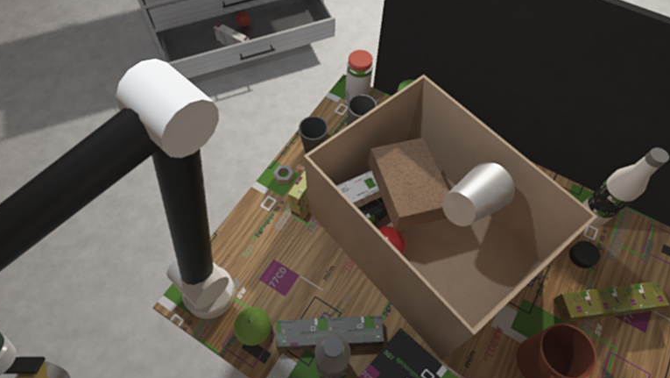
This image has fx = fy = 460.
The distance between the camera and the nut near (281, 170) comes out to 105.1 centimetres.
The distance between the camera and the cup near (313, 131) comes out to 107.1 centimetres.
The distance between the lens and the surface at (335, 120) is 113.6 centimetres.
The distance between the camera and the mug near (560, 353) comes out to 87.3 centimetres.
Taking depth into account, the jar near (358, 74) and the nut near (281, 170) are 27.8 centimetres apart.
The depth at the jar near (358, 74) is 104.2 centimetres.
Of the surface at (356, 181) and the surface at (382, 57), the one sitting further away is the surface at (382, 57).
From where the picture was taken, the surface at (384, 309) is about 91.2 centimetres away.
